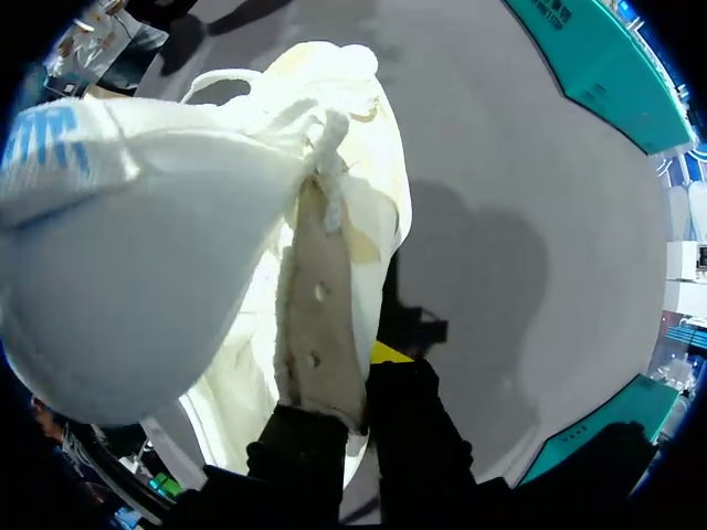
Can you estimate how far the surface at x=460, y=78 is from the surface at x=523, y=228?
5.5 inches
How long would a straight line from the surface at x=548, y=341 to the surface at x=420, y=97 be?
9.2 inches
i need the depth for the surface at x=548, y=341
5.7 inches
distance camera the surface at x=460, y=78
5.9 inches
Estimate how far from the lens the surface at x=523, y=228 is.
5.8 inches
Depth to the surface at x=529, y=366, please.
5.8 inches
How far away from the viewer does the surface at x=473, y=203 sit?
5.9 inches
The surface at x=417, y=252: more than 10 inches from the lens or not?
No
